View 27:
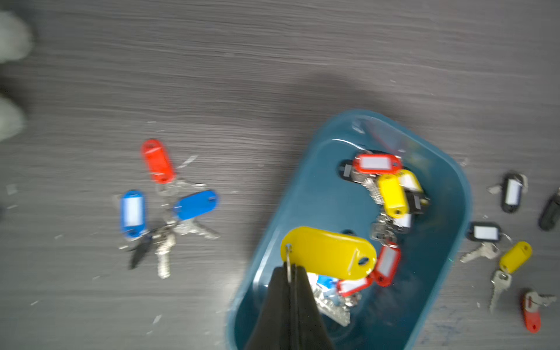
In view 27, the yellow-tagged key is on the right.
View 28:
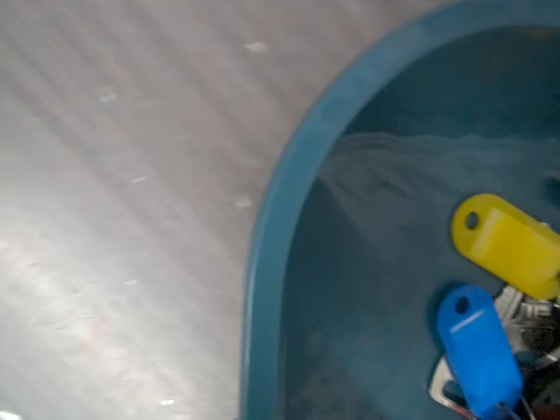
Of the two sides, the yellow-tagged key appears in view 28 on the right.
